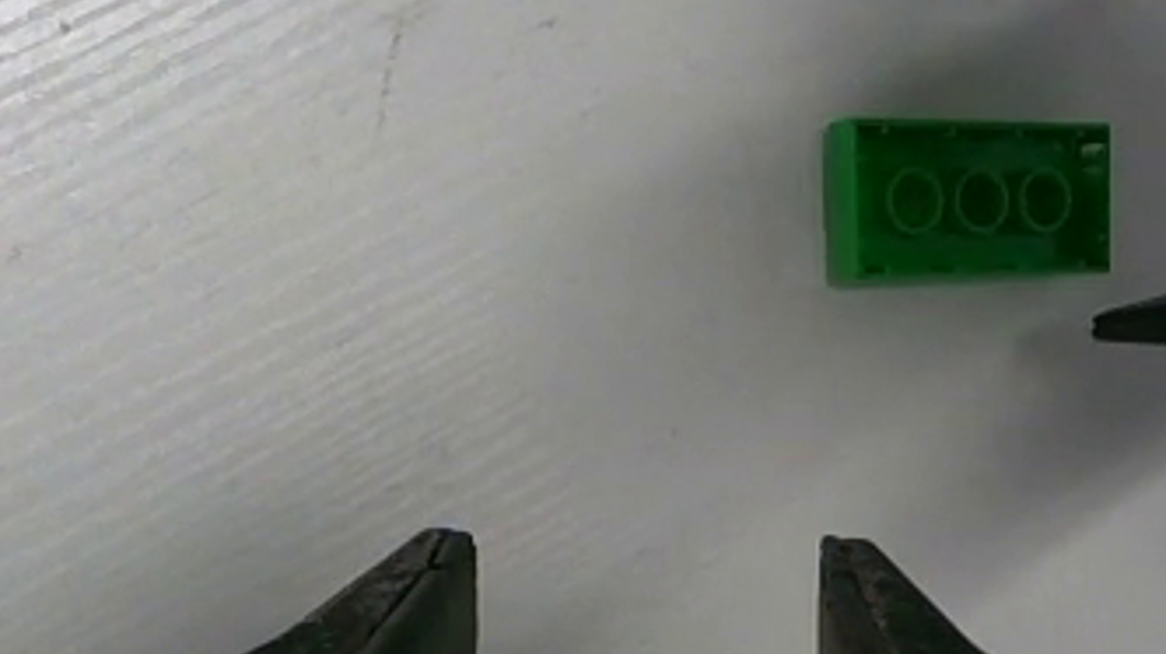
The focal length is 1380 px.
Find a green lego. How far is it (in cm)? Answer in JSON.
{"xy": [933, 197], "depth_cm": 27.5}
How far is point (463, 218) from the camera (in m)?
0.245
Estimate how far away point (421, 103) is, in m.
0.240
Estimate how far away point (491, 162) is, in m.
0.246
